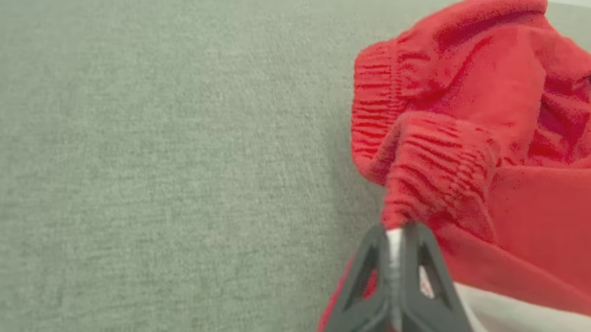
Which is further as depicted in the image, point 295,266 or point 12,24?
point 12,24

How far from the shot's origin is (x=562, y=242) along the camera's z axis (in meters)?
0.147

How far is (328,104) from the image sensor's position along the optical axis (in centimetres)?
24.9

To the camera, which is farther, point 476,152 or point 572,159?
point 572,159

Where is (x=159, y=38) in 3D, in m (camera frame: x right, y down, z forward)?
(-0.074, -0.071, 0.292)

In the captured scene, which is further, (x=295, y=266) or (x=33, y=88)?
(x=33, y=88)

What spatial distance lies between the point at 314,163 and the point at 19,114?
0.128m

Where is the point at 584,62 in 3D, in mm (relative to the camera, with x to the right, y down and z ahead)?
(150, -56, 225)

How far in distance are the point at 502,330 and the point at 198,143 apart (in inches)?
5.96

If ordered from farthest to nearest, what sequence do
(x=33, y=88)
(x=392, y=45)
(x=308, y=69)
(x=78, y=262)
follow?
(x=308, y=69)
(x=33, y=88)
(x=392, y=45)
(x=78, y=262)

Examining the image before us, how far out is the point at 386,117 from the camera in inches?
7.21

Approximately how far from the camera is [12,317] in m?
0.157

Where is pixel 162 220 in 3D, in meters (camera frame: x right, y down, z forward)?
(-0.049, 0.021, 0.187)

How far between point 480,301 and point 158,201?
128mm

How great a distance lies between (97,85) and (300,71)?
0.330 ft

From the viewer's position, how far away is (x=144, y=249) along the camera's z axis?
176 mm

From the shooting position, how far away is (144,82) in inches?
9.99

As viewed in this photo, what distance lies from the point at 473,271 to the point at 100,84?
0.650ft

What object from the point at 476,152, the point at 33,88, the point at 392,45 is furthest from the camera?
the point at 33,88

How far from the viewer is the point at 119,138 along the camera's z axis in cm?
21.9

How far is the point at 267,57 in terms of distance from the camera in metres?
0.284

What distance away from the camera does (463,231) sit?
0.131m

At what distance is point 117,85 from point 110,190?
7.3cm
